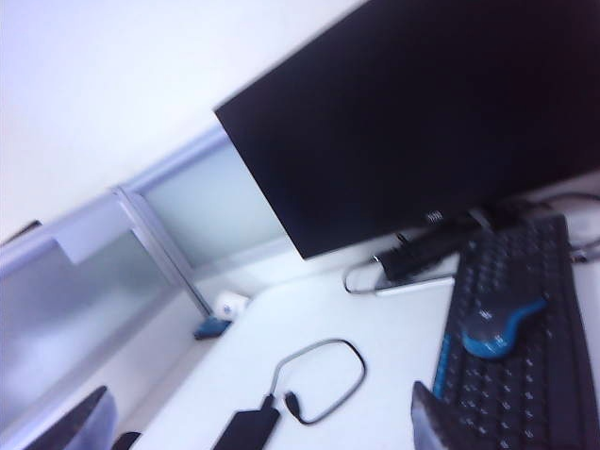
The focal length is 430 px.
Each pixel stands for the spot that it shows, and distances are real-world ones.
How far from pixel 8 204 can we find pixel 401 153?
4.401 feet

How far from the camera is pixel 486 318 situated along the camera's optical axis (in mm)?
438

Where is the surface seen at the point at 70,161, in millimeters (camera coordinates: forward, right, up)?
(1191, -630, 173)

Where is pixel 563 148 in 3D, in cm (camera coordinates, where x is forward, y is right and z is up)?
(52.0, 32.1, 9.3)

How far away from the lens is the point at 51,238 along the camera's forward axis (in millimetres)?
919

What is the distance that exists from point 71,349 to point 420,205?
2.578 feet

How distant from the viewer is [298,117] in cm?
67.3

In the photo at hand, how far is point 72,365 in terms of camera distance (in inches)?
36.35

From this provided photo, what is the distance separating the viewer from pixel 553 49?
47.7 centimetres

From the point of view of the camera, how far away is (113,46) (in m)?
0.946

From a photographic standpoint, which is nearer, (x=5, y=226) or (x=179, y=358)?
(x=179, y=358)

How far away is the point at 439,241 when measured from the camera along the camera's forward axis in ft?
2.314

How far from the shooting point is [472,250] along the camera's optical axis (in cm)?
62.7

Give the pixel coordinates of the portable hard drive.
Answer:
[245, 430]

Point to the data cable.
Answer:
(292, 406)

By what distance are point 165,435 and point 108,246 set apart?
0.520 m

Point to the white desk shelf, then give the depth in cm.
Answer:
[394,329], 61.1 cm

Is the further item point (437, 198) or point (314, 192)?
point (314, 192)

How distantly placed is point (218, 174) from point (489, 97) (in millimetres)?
595
